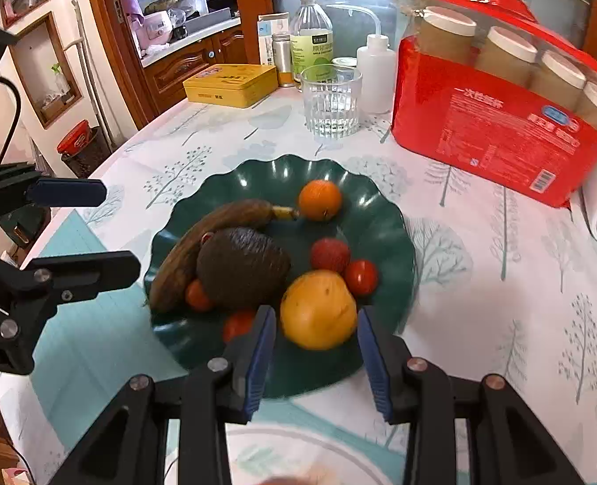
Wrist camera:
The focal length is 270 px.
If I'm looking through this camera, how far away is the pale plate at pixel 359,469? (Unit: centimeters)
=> 14.3 cm
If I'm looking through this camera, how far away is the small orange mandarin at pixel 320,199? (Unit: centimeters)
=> 23.9 cm
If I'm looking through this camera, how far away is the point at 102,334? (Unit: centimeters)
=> 22.0 cm
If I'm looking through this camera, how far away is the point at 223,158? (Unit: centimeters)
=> 35.0 cm
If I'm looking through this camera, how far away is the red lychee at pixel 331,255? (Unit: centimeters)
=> 20.7 cm
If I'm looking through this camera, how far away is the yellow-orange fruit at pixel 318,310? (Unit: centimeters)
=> 16.7 cm
